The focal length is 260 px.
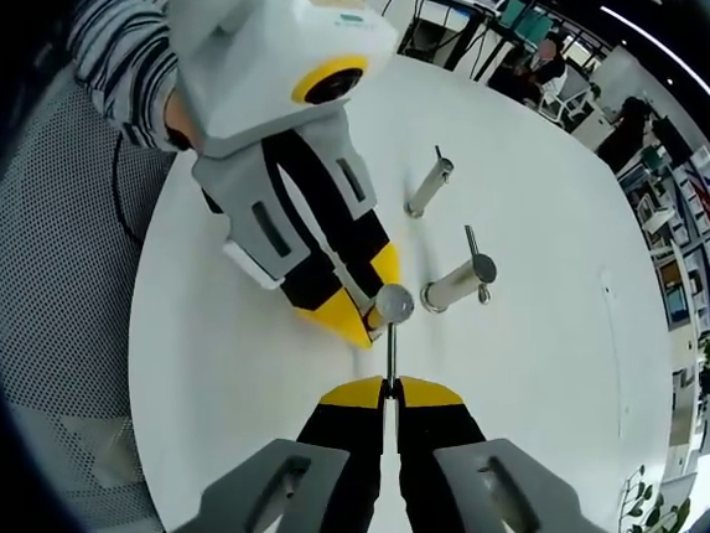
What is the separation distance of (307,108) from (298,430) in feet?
0.57

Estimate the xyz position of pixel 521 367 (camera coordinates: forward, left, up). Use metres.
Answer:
(0.189, -0.147, -0.093)

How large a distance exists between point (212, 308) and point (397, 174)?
19.5 centimetres

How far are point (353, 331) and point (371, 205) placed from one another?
67mm

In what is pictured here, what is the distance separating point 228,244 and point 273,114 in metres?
0.05

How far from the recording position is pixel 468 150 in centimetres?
28.6

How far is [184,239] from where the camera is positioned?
167mm

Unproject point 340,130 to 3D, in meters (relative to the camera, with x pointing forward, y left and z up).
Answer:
(0.123, 0.009, 0.070)

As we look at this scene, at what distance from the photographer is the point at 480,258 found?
139mm

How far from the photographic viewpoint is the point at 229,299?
0.530 feet

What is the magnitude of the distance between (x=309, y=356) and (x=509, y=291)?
187mm

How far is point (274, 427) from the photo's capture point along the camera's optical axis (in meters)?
0.14

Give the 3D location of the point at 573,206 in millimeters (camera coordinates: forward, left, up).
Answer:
(322, -368, 102)

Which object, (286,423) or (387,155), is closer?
(286,423)

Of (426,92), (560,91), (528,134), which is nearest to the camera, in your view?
(426,92)

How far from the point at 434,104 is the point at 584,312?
35.6cm

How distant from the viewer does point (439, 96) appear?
1.086 ft

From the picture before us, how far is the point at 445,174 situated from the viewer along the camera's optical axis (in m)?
0.17

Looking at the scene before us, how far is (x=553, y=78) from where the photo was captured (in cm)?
122.3

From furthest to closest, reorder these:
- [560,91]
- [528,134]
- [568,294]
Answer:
1. [560,91]
2. [528,134]
3. [568,294]

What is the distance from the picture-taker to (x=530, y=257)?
24.2 centimetres

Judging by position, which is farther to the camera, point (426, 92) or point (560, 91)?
point (560, 91)

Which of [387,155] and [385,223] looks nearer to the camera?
[385,223]
